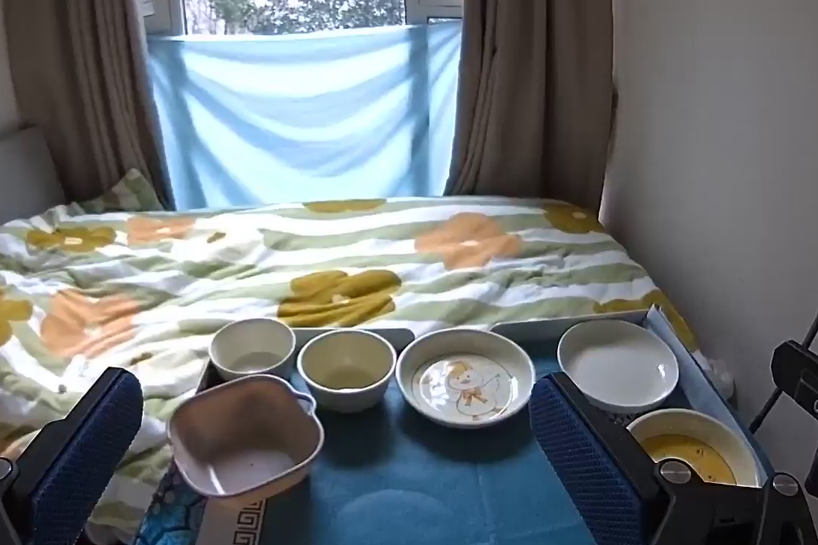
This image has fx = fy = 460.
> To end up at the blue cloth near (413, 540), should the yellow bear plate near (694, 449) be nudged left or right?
left
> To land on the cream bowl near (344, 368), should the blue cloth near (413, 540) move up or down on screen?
up
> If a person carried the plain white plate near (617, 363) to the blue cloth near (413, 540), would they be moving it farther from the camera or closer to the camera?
closer
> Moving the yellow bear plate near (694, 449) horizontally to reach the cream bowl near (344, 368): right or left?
left
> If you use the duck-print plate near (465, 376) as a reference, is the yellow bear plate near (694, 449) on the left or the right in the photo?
right
